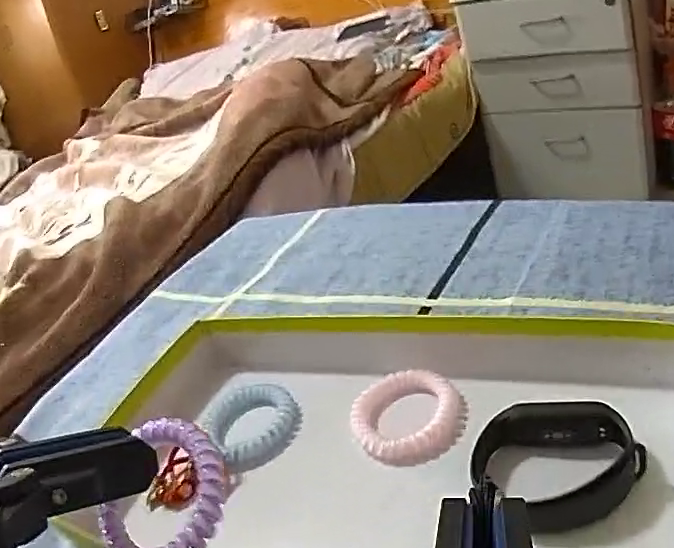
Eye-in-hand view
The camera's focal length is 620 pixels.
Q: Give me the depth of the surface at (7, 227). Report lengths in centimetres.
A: 133.5cm.
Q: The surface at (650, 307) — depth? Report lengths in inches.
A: 11.0in.
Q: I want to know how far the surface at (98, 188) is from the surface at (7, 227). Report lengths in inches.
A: 11.5in.
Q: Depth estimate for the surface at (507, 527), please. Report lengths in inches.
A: 3.7in.
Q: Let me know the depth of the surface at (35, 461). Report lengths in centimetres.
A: 16.6cm.
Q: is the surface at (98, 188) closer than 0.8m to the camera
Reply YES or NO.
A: NO.
